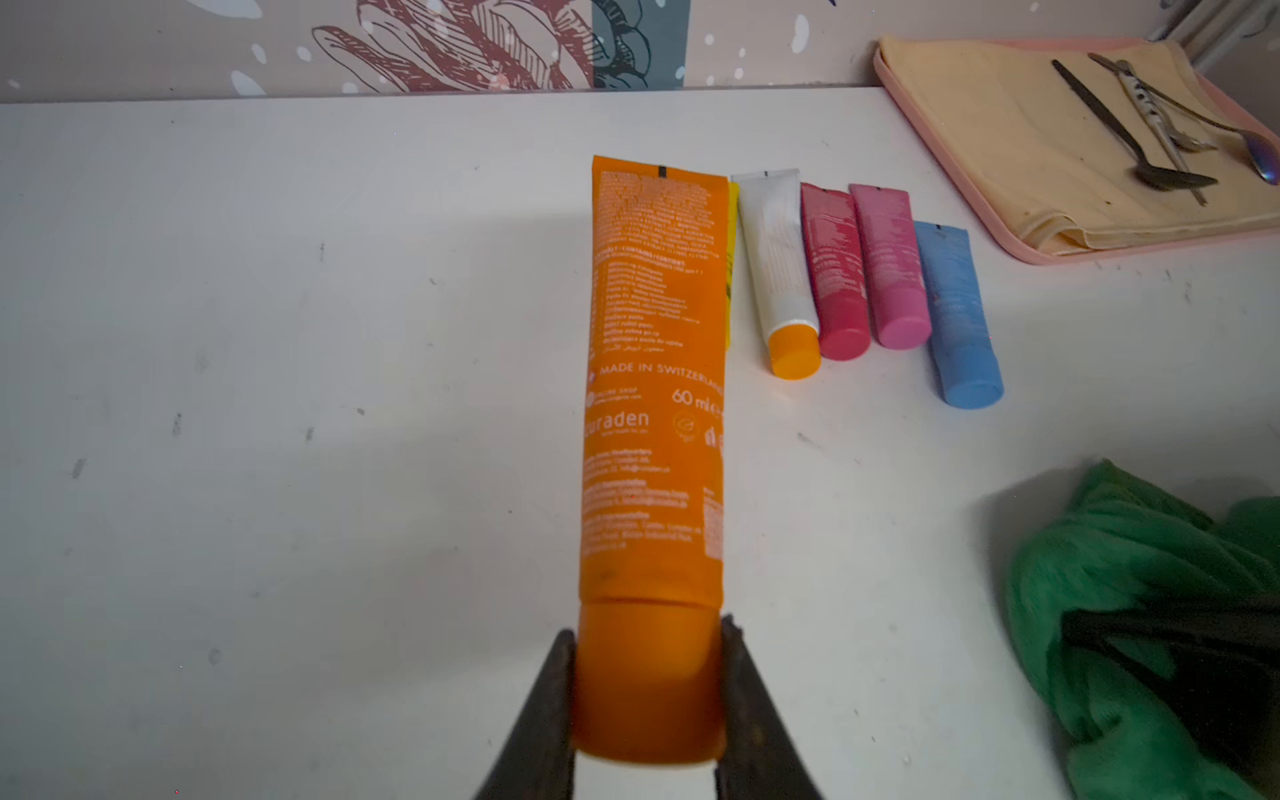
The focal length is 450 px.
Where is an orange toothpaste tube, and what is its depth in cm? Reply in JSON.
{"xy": [654, 389], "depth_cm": 9.8}
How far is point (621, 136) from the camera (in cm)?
35.6
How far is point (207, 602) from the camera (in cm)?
19.5
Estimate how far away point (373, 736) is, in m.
0.18
